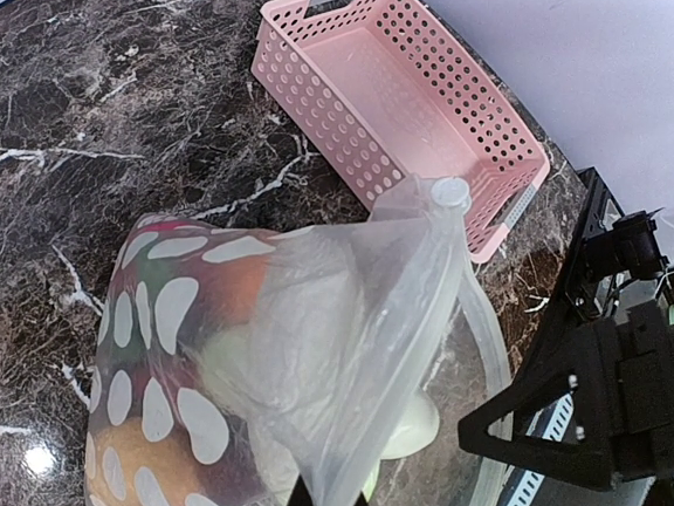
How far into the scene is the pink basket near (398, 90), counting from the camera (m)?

Looks like 0.450 meters.

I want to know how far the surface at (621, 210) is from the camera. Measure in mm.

Estimated at 653 millimeters.

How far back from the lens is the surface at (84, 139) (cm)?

Roughly 28.9 centimeters from the viewpoint.

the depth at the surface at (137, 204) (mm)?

The surface at (137, 204) sits about 296 millimeters away.

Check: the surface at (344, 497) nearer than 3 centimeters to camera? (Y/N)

N.

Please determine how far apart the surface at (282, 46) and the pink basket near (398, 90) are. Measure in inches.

Around 7.2 inches.

